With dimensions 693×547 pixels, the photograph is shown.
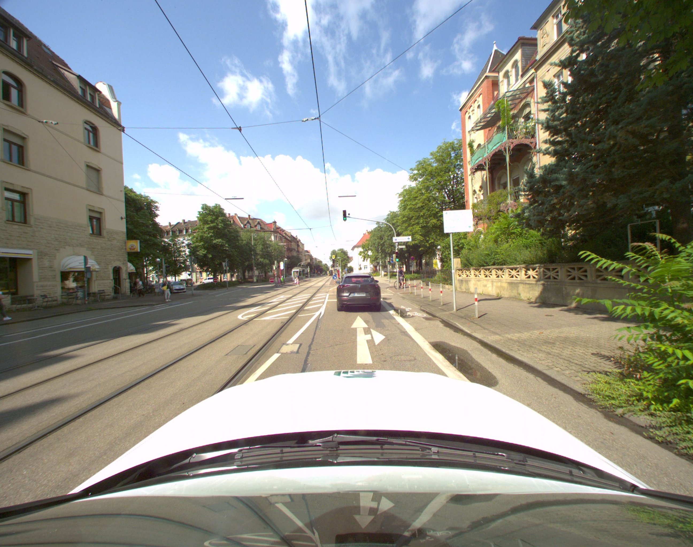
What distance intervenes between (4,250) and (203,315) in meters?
14.5

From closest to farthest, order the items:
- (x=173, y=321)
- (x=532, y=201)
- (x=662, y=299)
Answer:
(x=662, y=299) < (x=532, y=201) < (x=173, y=321)

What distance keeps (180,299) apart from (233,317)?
15.7 m

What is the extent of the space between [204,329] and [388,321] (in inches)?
215

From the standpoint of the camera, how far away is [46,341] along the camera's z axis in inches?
296

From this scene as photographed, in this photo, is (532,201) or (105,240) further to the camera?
(105,240)

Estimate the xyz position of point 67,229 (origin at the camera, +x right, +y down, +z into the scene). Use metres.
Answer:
(-20.02, -2.95, 18.28)

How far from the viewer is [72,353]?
18.8 ft

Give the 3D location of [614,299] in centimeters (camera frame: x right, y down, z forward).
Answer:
(293, 30, 289)

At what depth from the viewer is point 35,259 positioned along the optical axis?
1618 centimetres

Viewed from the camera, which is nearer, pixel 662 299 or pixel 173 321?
pixel 662 299

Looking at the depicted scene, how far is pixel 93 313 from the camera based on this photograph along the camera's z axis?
14346mm

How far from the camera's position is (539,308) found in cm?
826

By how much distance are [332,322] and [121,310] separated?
15.0 metres

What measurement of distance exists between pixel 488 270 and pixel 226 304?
1404 cm

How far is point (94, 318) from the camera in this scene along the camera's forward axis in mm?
12948

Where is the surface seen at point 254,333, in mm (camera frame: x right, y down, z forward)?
(-2484, 1569, 6674)

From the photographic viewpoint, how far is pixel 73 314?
14159 millimetres

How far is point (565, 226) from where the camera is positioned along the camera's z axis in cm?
837

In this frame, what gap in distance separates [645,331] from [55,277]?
27.2 metres

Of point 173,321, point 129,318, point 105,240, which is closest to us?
point 173,321

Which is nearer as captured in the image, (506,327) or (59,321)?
(506,327)

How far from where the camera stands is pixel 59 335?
27.9 feet
